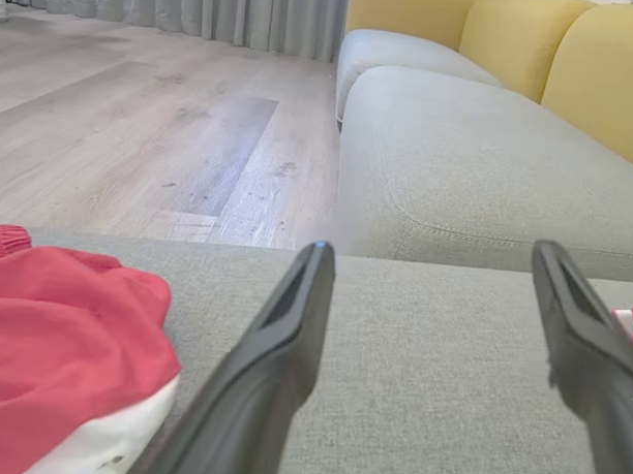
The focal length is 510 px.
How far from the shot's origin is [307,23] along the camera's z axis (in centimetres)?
336.7

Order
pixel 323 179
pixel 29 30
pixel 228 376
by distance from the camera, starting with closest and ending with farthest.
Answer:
pixel 228 376, pixel 323 179, pixel 29 30

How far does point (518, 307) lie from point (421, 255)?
8.48 inches

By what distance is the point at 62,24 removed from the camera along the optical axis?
3.076 meters

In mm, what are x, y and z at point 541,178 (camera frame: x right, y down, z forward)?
(306, -81, 649)

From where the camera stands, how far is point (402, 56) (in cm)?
169.1

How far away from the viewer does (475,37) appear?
7.416ft

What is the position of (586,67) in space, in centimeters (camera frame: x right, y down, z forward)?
(72.0, -46.1, 123.0)

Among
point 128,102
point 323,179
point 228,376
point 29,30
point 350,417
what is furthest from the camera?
point 29,30

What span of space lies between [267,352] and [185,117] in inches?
74.85

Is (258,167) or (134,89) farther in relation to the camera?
(134,89)

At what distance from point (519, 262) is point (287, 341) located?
51.2cm

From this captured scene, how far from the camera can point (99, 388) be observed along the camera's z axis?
0.663 feet

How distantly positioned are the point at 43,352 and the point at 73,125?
158.0 cm

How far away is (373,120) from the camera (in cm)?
94.2

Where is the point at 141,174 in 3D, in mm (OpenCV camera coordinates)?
(-432, -162, 1389)

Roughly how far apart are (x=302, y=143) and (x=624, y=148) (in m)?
1.083

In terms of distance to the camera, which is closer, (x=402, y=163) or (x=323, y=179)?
(x=402, y=163)

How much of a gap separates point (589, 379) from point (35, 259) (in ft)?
0.811

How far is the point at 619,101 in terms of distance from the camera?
41.45 inches

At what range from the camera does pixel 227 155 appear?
1.600 m

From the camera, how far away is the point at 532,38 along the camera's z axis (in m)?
1.563

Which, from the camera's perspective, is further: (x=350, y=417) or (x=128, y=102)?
(x=128, y=102)
